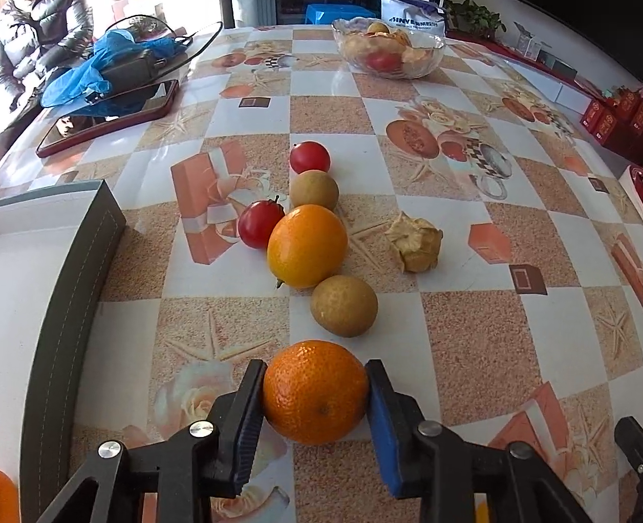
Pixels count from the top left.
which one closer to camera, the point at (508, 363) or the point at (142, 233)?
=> The point at (508, 363).
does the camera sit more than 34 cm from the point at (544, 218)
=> No.
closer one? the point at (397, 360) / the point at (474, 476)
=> The point at (474, 476).
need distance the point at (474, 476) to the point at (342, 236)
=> 10.4 cm.
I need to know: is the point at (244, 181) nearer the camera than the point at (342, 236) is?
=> No.
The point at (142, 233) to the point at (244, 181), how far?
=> 6.9 cm.
